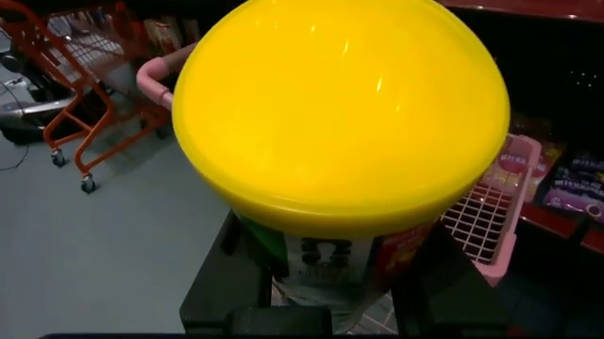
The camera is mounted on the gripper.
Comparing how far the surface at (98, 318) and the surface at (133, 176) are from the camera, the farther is the surface at (133, 176).
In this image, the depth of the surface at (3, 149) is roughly 6.9 ft.
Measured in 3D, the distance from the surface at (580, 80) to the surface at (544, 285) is 2.0 ft.
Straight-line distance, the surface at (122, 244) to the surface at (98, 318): 1.1 ft.
